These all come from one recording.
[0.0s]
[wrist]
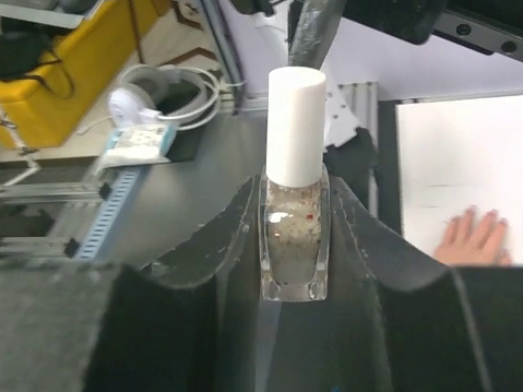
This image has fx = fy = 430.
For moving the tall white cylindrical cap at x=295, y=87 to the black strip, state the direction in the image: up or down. down
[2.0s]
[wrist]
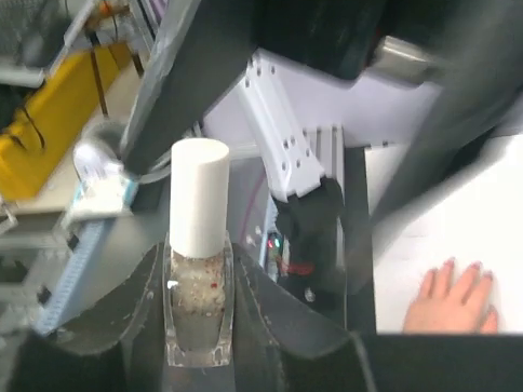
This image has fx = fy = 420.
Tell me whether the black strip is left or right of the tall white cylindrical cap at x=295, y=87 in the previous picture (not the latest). right
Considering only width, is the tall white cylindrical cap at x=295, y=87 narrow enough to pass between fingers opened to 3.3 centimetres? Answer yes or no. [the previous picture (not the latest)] yes
